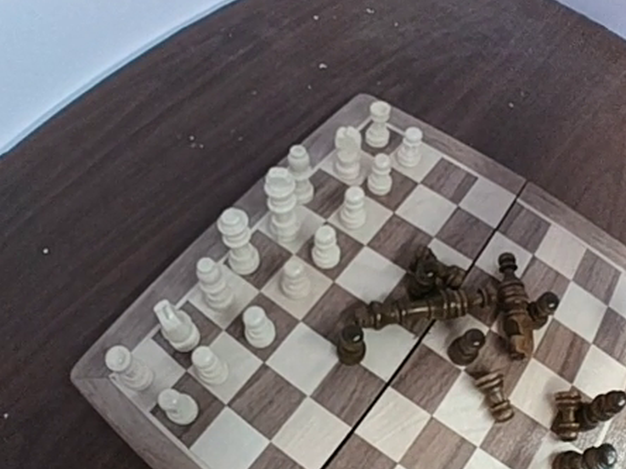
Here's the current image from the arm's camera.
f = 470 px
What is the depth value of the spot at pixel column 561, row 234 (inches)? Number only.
11.2
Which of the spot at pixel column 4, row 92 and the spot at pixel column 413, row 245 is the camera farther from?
spot at pixel column 4, row 92
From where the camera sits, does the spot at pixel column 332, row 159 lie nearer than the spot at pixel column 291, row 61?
Yes
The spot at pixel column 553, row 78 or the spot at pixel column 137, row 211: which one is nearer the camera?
spot at pixel column 137, row 211
